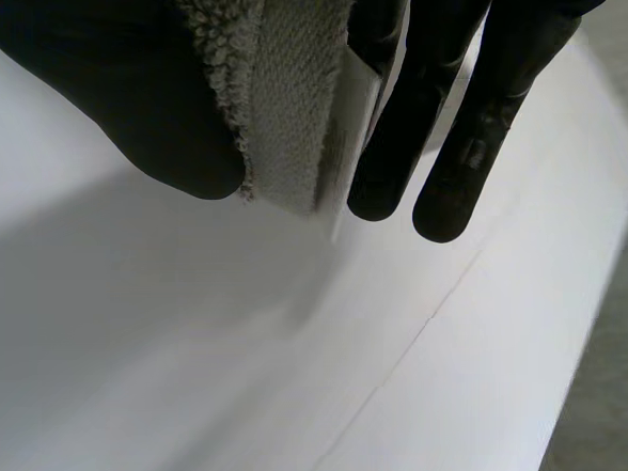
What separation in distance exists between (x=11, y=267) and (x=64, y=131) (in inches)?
2.35

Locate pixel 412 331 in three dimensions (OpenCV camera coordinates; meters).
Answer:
(0.058, 0.057, 0.249)

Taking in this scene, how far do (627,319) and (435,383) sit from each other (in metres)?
0.716

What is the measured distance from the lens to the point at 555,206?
38.8cm

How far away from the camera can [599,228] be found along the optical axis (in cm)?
42.8

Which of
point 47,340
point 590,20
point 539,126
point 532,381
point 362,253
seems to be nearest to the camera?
point 47,340

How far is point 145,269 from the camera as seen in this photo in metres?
0.177

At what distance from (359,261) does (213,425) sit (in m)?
0.115

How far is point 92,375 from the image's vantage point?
15.7cm

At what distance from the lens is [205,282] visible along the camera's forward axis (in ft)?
0.623

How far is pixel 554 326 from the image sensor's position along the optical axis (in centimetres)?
33.2

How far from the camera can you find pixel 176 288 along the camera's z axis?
0.182 meters

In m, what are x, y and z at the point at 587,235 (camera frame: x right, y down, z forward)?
(0.267, 0.000, 0.408)

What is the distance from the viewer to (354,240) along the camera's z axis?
0.244m

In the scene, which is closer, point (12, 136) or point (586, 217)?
point (12, 136)

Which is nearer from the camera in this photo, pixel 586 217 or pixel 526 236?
pixel 526 236

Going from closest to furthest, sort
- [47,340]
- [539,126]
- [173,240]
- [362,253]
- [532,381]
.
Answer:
[47,340] < [173,240] < [362,253] < [532,381] < [539,126]

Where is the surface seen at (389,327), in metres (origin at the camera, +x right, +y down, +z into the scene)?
(0.043, 0.052, 0.240)

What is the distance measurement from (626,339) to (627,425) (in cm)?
23.7

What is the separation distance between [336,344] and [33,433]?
5.20 inches

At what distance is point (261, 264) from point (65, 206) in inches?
3.45

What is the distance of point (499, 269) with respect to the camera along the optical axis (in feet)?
1.022
